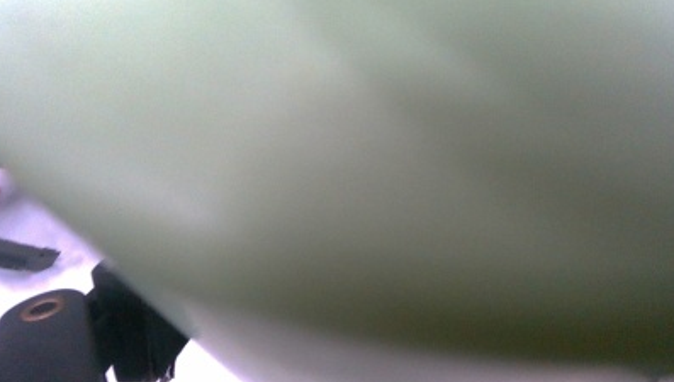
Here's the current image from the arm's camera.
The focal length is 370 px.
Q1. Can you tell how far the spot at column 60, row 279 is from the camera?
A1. 11.1 inches

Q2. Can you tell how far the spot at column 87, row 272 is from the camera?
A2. 11.3 inches

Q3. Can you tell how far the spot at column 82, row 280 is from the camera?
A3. 11.1 inches

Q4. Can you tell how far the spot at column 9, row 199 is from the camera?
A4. 12.6 inches

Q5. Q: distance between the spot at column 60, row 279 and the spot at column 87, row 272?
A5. 0.8 inches

